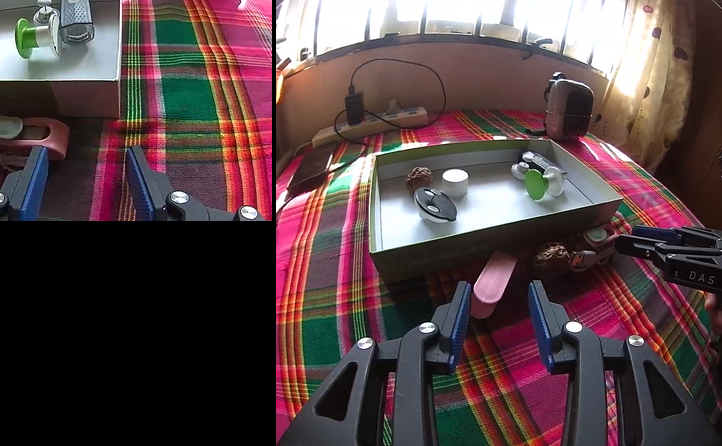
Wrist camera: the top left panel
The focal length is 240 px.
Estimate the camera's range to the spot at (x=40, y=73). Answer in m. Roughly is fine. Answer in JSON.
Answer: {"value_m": 0.17}
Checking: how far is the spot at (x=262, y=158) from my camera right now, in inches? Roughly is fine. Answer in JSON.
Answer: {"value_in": 5}
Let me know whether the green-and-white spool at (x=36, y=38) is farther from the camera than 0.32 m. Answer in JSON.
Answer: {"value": false}
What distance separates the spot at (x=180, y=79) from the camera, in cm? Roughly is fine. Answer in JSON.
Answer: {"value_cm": 17}
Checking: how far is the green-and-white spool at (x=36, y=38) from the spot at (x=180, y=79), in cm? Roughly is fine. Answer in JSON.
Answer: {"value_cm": 11}
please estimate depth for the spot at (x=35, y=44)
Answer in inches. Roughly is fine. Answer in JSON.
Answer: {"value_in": 7}
